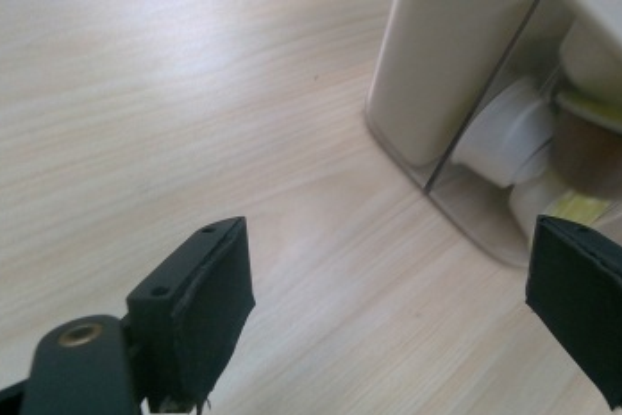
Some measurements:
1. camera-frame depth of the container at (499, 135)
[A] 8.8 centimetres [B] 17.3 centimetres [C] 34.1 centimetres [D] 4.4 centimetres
B
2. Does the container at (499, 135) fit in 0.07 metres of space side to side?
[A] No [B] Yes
B
